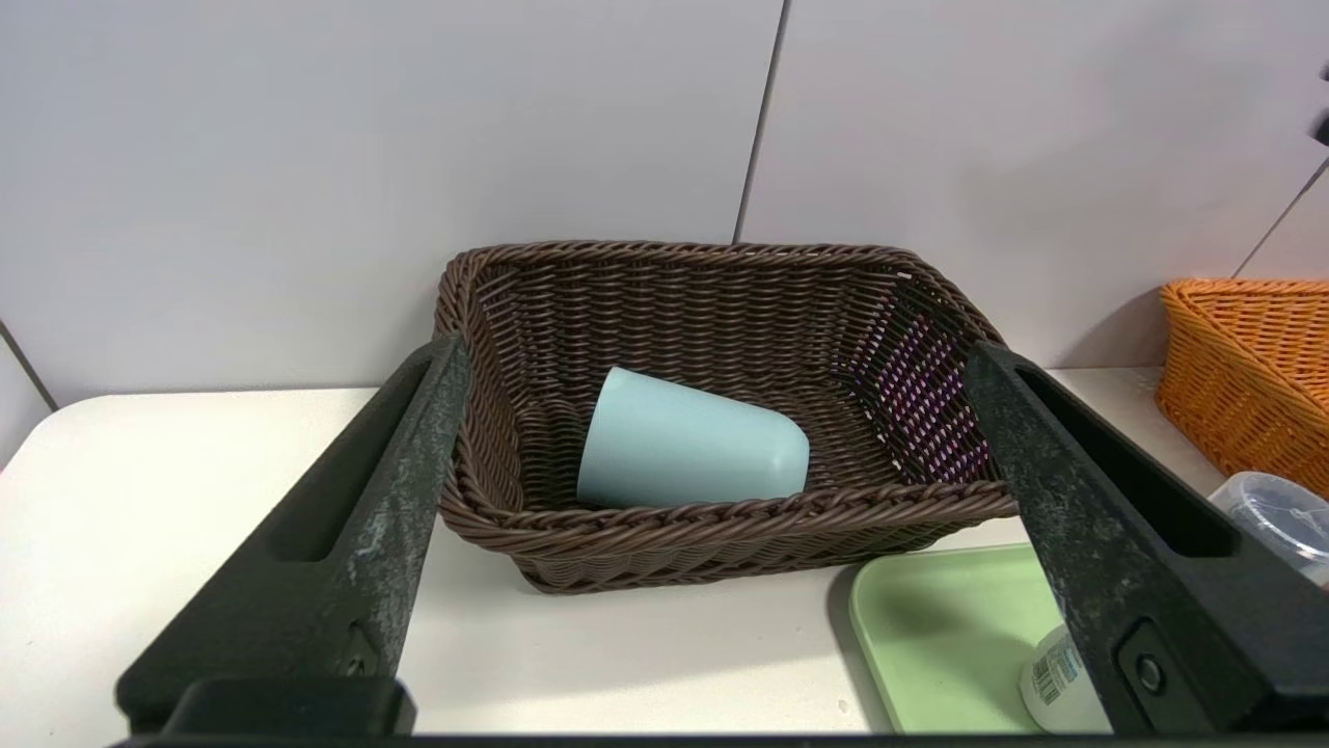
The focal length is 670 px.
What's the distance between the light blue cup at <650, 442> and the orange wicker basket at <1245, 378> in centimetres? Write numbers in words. Forty centimetres
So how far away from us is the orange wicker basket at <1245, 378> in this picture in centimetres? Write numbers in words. Forty-three centimetres
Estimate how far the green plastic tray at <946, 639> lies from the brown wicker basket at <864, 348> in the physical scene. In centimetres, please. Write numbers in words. Nineteen centimetres
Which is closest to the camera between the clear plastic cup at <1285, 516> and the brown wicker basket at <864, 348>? The clear plastic cup
